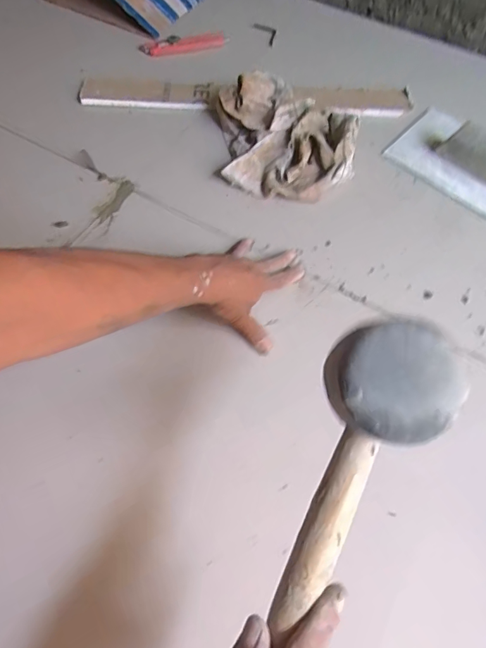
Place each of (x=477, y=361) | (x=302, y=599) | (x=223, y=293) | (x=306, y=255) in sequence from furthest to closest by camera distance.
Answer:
(x=306, y=255) > (x=477, y=361) > (x=223, y=293) > (x=302, y=599)

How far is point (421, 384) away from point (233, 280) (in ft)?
0.806

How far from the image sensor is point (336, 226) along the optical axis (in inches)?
23.59

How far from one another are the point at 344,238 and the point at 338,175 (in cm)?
10.5

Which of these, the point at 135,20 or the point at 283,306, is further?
the point at 135,20

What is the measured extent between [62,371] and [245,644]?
0.355 metres

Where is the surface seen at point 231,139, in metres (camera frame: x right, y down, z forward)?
(-0.018, -0.289, 0.684)

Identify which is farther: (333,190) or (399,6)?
(399,6)

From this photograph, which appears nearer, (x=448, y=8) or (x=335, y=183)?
(x=335, y=183)

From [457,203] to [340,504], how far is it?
0.545 meters

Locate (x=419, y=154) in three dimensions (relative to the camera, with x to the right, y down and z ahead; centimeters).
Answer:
(27.6, -26.5, 68.4)

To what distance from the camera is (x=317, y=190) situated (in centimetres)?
62.0

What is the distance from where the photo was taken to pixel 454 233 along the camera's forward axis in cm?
60.9

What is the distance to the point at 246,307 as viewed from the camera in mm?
466

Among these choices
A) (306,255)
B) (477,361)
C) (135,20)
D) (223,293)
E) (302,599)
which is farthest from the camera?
(135,20)

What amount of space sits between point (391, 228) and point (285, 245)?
0.500 feet

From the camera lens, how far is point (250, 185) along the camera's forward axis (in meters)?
0.628

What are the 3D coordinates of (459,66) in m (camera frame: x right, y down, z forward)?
(0.419, -0.500, 0.847)

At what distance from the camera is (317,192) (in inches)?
24.41

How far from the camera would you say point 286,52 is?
85.3 cm

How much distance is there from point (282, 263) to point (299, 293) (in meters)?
0.046

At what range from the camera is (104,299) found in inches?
11.34

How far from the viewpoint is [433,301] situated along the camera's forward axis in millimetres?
553
